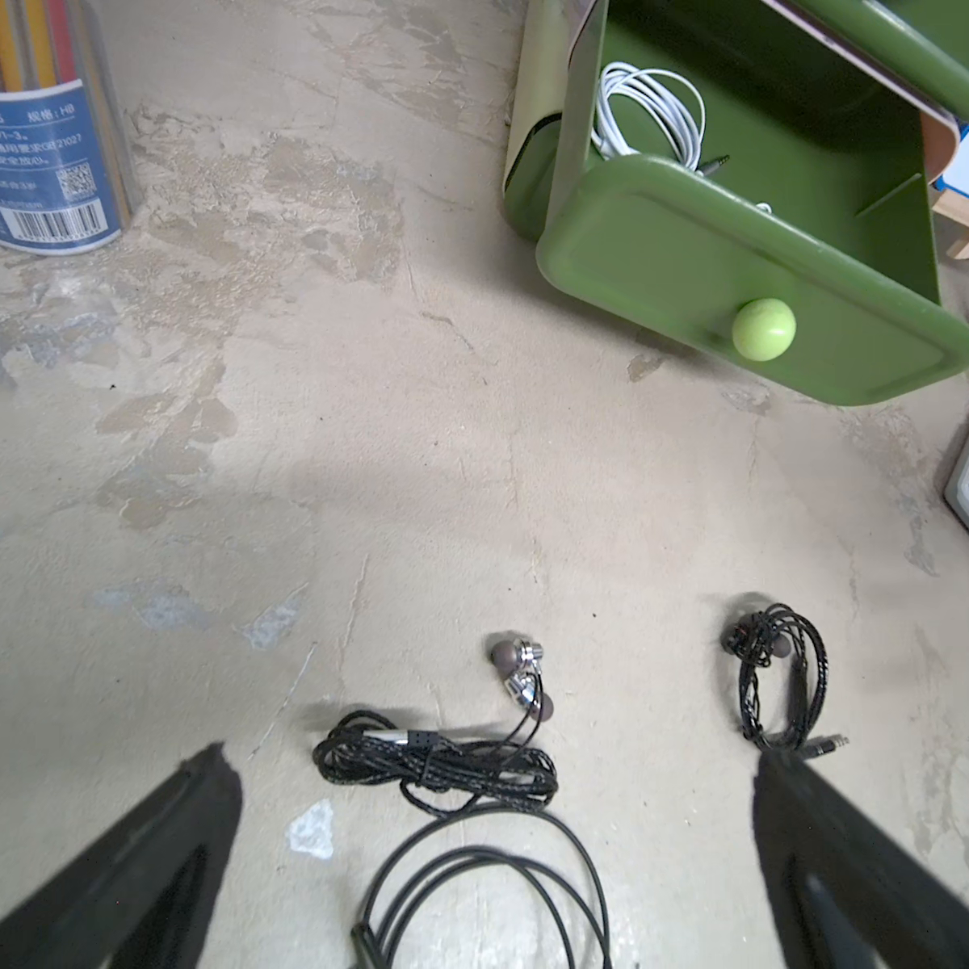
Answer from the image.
[INFO] left-right and up-down from the tool axis to the light-green knob at (765,320) (cm): right by 10.4 and up by 4.1
[INFO] the light-green knob at (765,320) approach depth from the jaw tips (cm): 15.4
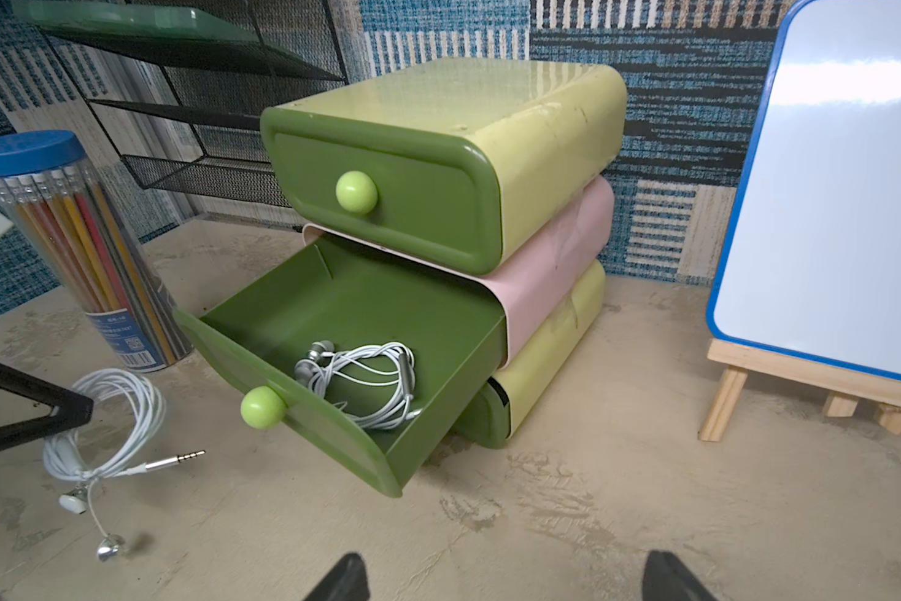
[INFO] left-right and up-down from the tool axis to the top drawer at (471,142) (cm): left by 2.0 and up by 7.9
[INFO] the green drawer at (352,295) approach depth from the jaw tips (cm): 28.8
